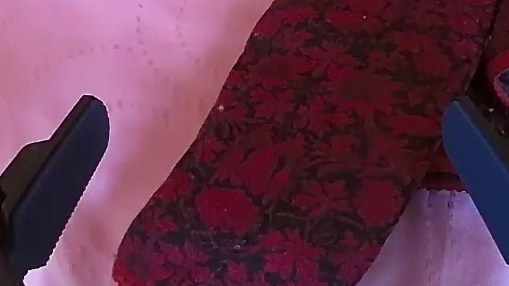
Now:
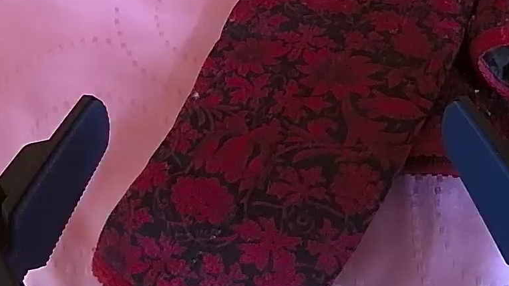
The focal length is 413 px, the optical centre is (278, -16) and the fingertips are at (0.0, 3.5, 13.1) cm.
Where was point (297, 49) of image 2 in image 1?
[321, 65]
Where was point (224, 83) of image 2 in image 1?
[248, 96]
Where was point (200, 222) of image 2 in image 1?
[225, 231]
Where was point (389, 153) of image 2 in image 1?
[409, 169]
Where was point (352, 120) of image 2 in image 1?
[374, 137]
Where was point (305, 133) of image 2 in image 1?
[329, 148]
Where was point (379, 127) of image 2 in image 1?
[400, 144]
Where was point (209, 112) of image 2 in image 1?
[233, 125]
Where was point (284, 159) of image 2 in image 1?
[308, 172]
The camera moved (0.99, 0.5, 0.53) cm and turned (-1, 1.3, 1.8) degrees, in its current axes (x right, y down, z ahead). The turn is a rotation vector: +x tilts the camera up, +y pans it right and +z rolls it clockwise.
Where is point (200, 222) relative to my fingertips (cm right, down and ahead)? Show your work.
Same point in image 1: (225, 231)
Lens distortion: too large to triangulate
Depth ≈ 15.3 cm
Right of the camera ≈ -3.3 cm
Down from the camera ≈ 10.1 cm
Offset = (right, down, depth) - fingertips = (-3.3, 10.1, 15.3) - (0.0, 3.5, 13.1) = (-3.3, 6.6, 2.2) cm
Between the fingers? no
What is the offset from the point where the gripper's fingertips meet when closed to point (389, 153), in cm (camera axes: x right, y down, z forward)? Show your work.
Same point in image 1: (409, 169)
Lens distortion: too large to triangulate
Depth ≈ 17.6 cm
Right of the camera ≈ 5.2 cm
Down from the camera ≈ 7.8 cm
Offset = (right, down, depth) - fingertips = (5.2, 7.8, 17.6) - (0.0, 3.5, 13.1) = (5.2, 4.3, 4.5) cm
Between the fingers? no
